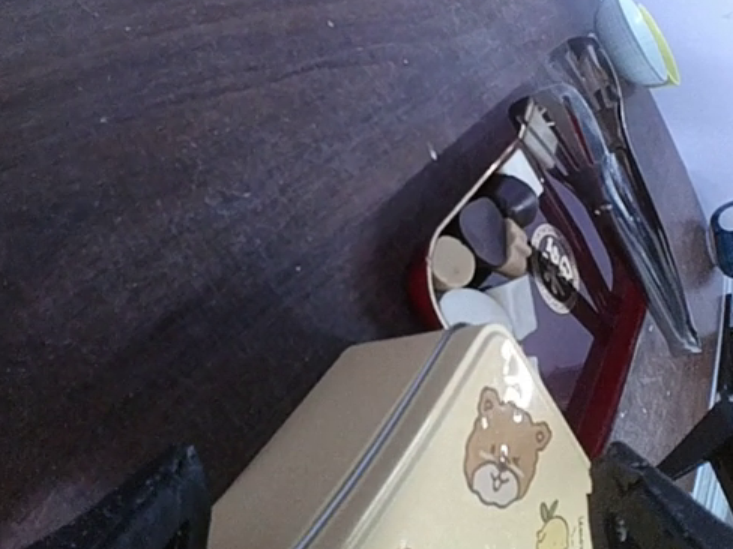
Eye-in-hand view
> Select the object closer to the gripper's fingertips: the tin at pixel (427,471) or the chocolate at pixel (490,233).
the tin
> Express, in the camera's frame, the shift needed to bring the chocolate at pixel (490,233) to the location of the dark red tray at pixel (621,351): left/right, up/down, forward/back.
right by 108 mm; down by 83 mm; forward by 79 mm
